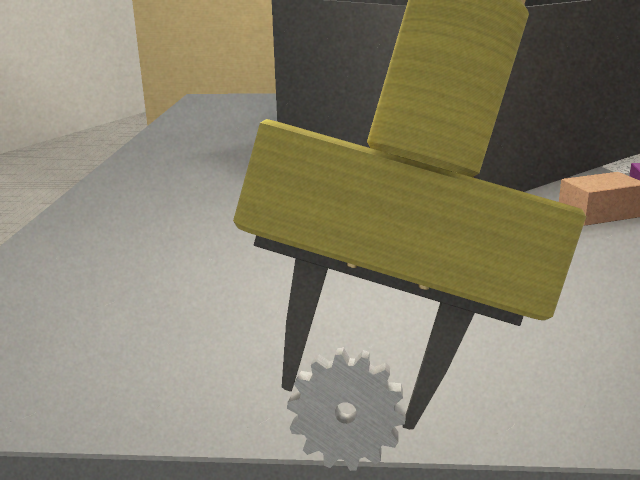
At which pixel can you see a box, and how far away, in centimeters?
(603, 196), 75.1 centimeters

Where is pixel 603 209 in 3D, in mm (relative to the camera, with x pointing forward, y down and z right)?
(758, -33, 309)

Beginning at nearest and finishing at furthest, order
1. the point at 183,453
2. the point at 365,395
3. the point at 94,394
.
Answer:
the point at 365,395 → the point at 183,453 → the point at 94,394

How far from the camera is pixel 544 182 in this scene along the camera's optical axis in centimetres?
88.3

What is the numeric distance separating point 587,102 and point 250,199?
0.698m

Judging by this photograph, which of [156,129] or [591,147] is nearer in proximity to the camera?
[591,147]

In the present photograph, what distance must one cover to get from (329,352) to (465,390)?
0.354 feet

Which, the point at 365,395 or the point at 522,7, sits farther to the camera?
the point at 365,395

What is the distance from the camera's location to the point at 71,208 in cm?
84.7

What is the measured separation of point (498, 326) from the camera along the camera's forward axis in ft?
1.854

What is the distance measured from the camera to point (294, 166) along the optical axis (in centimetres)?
31.3

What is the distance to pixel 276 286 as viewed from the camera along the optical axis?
641 mm

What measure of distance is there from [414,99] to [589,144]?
2.292 feet

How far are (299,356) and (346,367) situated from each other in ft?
0.078

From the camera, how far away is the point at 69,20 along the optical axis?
3583 millimetres

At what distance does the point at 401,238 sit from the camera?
1.018 feet

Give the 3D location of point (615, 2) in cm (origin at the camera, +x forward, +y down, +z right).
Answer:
(85.8, -29.3, 36.5)

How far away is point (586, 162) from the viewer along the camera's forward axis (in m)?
0.928
